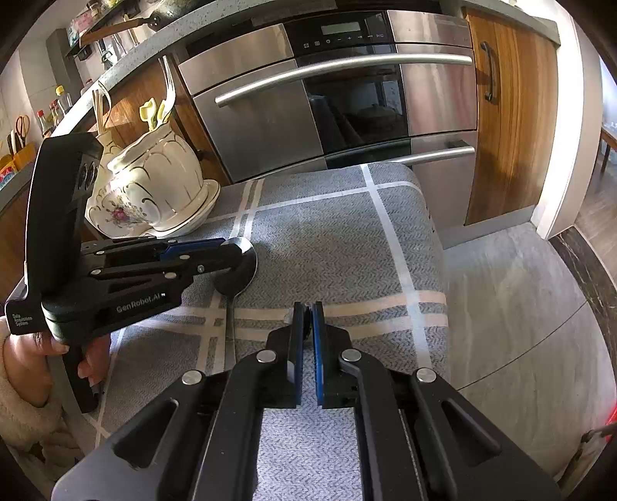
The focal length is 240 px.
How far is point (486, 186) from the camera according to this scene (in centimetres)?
52.1

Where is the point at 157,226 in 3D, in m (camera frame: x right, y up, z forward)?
(-0.156, 0.027, 0.212)

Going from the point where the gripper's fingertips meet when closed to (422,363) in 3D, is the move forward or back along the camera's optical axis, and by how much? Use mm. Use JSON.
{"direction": "back", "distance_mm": 32}

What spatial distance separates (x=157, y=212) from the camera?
19.5 centimetres

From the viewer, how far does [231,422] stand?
0.047 m

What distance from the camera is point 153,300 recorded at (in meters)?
0.098

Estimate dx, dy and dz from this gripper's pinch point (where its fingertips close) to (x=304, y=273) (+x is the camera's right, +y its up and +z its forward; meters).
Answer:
(-0.002, 0.022, 0.029)

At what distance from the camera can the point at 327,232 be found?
179mm

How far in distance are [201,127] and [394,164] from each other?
1.185 ft

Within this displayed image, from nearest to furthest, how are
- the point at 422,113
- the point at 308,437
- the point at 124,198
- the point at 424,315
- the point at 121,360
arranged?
1. the point at 308,437
2. the point at 424,315
3. the point at 121,360
4. the point at 124,198
5. the point at 422,113

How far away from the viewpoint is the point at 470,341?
0.518 meters

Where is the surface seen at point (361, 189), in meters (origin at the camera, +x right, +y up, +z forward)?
(0.049, 0.057, 0.205)

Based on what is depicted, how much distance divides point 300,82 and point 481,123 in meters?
0.432

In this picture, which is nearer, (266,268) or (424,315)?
(424,315)

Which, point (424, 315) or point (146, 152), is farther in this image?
point (146, 152)

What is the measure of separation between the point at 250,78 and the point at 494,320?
2.784ft

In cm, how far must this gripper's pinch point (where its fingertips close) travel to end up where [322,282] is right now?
2.8

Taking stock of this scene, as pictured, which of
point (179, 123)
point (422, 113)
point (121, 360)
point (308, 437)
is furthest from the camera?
point (422, 113)

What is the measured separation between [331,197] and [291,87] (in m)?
0.285

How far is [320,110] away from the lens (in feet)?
1.260

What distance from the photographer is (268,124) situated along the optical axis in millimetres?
395

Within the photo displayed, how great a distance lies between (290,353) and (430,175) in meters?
0.545

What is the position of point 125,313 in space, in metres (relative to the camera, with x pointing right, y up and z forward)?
(-0.086, -0.029, 0.086)

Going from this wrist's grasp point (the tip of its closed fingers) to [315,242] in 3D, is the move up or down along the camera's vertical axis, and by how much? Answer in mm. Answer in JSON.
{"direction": "up", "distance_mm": 44}

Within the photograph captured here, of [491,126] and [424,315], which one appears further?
[491,126]

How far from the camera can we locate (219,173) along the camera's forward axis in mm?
450

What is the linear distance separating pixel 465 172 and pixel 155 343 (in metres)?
0.673
